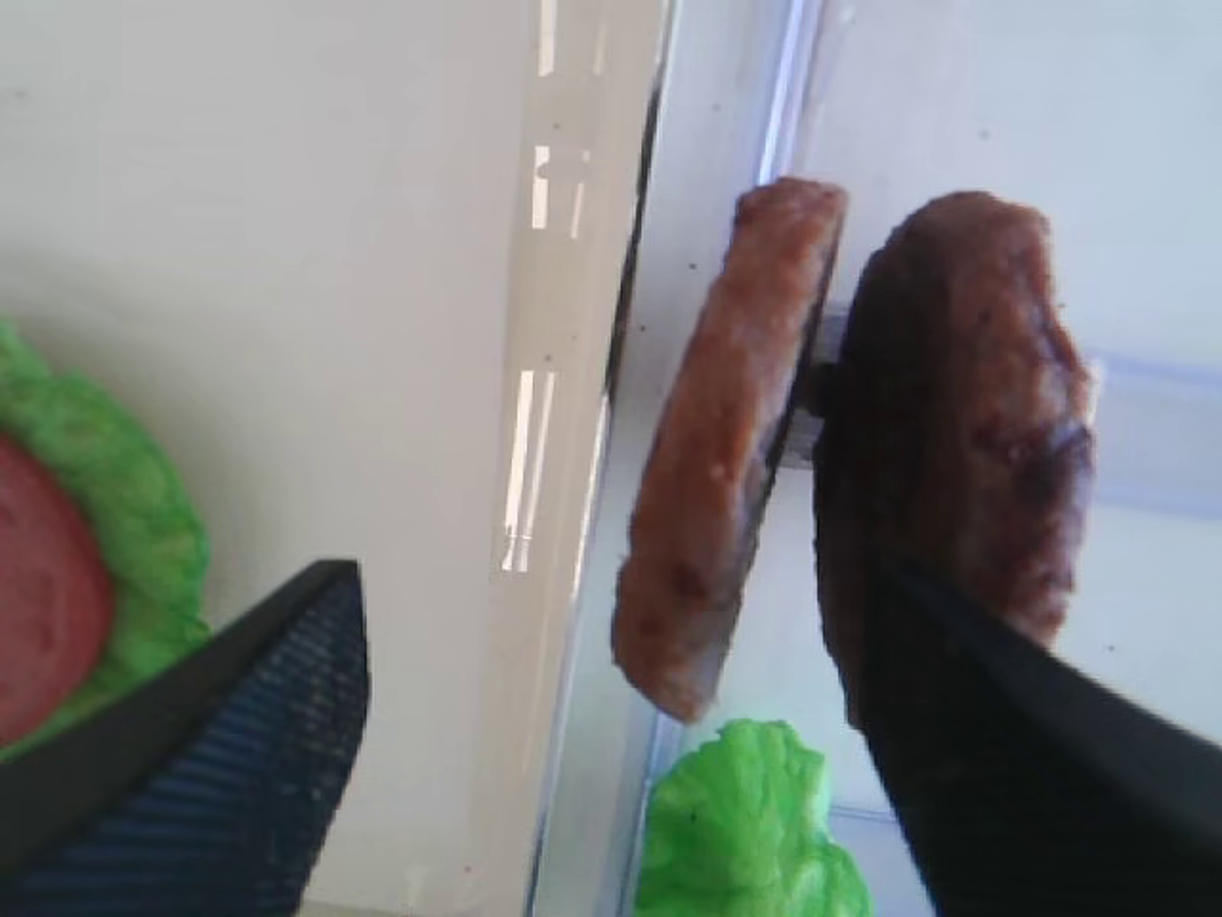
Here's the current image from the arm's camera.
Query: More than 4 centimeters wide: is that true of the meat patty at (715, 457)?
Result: No
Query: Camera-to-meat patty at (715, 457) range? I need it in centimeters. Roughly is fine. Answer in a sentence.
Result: The meat patty at (715, 457) sits 12 centimeters from the camera.
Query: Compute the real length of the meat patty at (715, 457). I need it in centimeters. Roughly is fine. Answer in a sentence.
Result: Measured along its longest side, the meat patty at (715, 457) is about 8 centimeters.
